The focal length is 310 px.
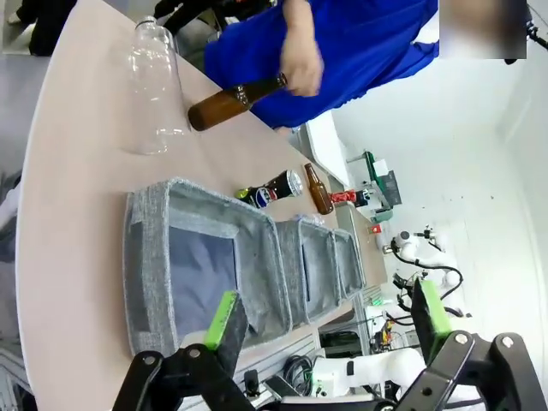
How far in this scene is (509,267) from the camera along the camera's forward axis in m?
2.720

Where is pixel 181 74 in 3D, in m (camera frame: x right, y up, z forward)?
(-0.185, 0.272, 0.561)

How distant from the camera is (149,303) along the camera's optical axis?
31.9 cm

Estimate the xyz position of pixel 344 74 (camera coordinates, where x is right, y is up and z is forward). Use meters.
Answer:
(0.169, 0.329, 0.689)

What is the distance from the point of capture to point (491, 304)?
276.3 cm

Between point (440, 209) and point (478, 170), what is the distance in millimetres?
664

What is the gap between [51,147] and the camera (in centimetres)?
28.9

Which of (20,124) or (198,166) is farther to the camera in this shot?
(20,124)

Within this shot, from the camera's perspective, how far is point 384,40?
1.998ft

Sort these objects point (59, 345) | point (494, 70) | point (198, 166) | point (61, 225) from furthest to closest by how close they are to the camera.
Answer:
point (494, 70) → point (198, 166) → point (61, 225) → point (59, 345)

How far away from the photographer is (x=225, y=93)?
0.520m

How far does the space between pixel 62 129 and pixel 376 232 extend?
8.773 ft

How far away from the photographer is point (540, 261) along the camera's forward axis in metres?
2.507

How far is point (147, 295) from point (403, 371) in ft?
2.737

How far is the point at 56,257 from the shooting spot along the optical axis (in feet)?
0.887

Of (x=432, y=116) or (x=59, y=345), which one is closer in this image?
(x=59, y=345)

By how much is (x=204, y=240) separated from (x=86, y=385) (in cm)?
29.6

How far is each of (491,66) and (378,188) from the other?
5.253ft

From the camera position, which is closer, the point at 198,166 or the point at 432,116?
the point at 198,166

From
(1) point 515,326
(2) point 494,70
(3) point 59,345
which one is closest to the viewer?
(3) point 59,345

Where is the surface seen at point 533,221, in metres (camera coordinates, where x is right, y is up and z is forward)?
(2.949, -0.126, 2.648)

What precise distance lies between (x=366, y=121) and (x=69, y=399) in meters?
3.255

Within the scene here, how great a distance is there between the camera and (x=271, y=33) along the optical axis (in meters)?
0.650
